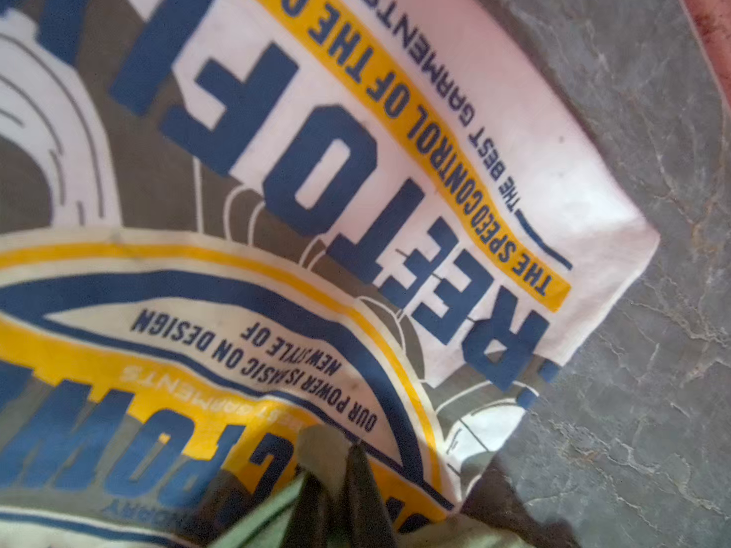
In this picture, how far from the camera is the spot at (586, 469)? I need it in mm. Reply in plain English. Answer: Measured from the camera, the spot at (586, 469) is 193 mm away.
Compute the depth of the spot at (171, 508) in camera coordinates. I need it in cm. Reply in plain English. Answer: In camera coordinates, the spot at (171, 508) has a depth of 9.8 cm.
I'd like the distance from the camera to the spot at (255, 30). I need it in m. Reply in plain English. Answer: The distance between the lens and the spot at (255, 30) is 0.067 m.
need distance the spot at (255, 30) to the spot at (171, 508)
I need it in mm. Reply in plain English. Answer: Straight-line distance, the spot at (255, 30) to the spot at (171, 508): 123 mm.
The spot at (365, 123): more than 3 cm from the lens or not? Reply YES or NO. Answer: YES
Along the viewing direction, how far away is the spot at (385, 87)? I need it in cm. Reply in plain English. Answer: From the viewpoint of this photo, the spot at (385, 87) is 7.8 cm away.
